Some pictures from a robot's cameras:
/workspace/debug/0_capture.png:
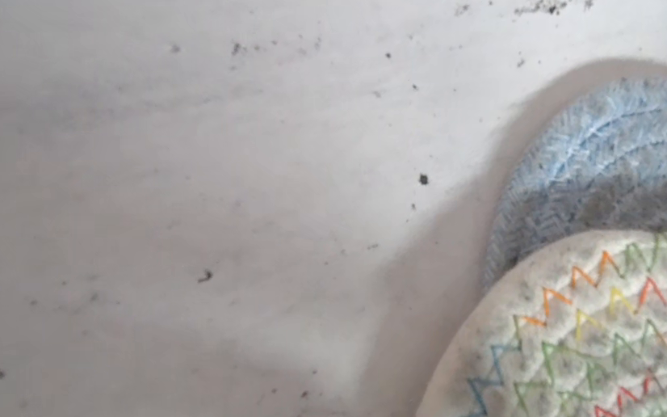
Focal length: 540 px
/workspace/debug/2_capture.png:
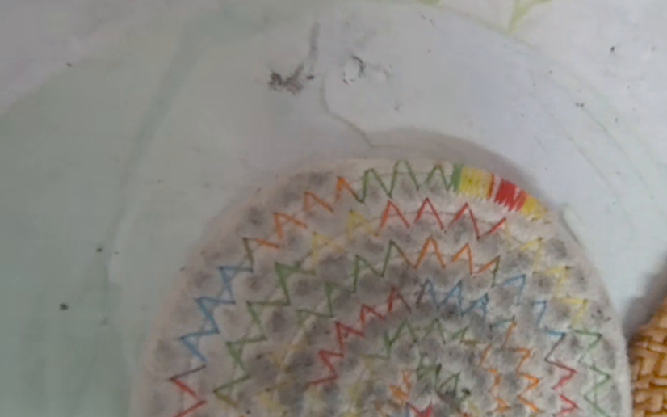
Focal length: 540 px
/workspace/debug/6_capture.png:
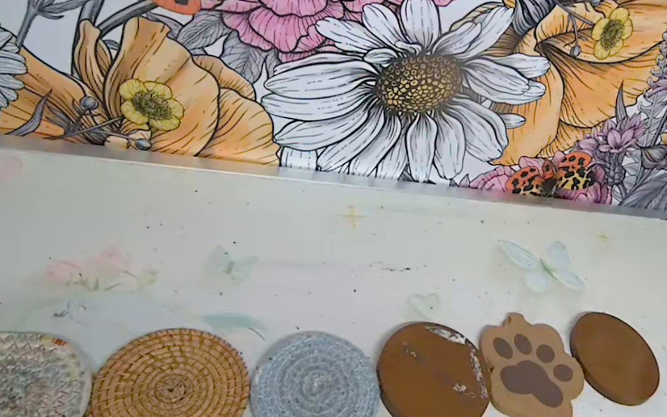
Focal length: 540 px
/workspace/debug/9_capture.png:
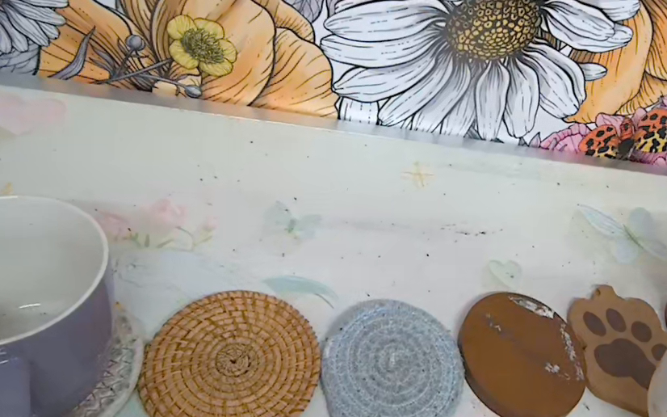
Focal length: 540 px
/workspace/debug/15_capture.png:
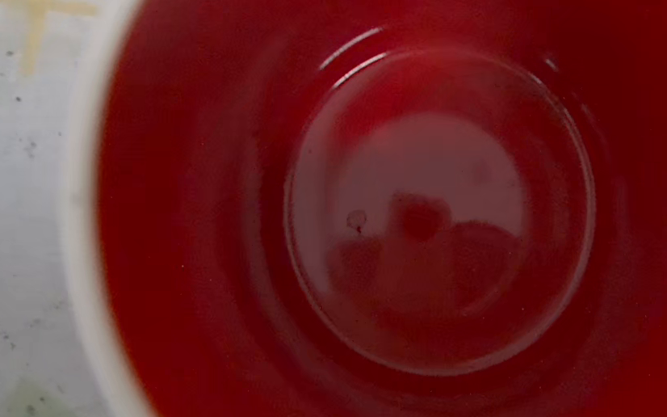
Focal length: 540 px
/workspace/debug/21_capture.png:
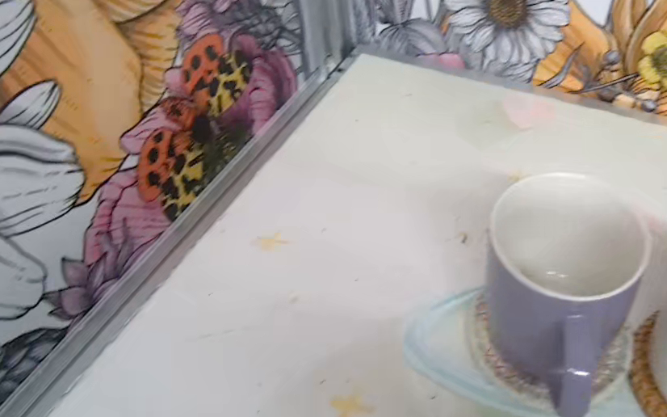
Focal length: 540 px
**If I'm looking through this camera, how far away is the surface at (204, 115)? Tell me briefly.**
0.508m from the camera.

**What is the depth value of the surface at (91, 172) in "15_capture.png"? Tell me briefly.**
The depth is 0.063m.

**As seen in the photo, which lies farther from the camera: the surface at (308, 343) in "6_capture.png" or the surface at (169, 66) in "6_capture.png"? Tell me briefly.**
The surface at (169, 66) in "6_capture.png" is more distant.

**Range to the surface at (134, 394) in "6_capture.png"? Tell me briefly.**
Around 0.465m.

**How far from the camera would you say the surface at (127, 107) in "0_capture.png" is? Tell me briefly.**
Maybe 0.111m.

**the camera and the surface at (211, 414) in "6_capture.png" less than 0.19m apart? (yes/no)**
No

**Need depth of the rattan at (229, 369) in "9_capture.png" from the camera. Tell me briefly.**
0.390m, roughly.

